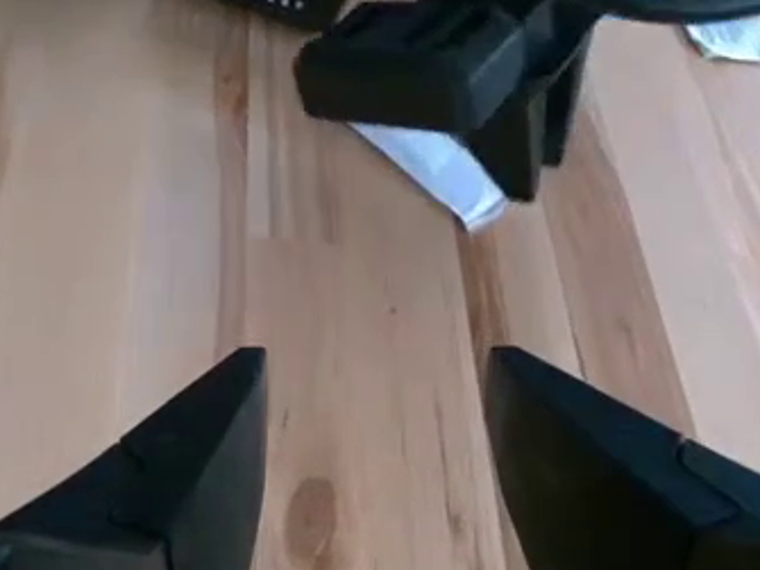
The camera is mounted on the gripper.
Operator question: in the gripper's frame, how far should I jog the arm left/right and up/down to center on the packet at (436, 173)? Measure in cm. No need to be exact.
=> right: 4 / down: 3
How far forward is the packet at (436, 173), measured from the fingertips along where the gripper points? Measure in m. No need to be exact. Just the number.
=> 0.22
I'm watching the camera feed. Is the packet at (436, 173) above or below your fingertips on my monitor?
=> above
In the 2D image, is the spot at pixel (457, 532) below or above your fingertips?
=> below
